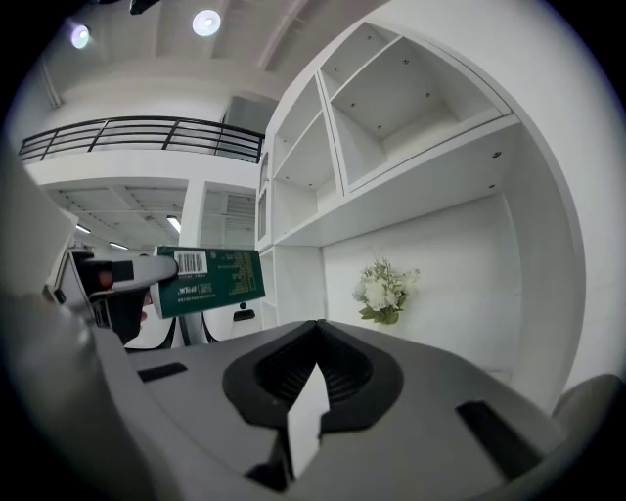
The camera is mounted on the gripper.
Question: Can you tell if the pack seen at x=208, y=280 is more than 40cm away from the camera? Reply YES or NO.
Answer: NO

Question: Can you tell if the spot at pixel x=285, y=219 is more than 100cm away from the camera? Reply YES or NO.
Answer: NO

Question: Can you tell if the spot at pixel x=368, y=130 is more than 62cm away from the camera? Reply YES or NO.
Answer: NO

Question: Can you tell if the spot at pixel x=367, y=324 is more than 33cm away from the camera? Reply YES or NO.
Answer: YES

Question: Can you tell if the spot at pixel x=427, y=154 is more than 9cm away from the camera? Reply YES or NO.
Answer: YES

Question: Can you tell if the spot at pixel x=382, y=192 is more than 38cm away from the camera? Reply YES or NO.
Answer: NO

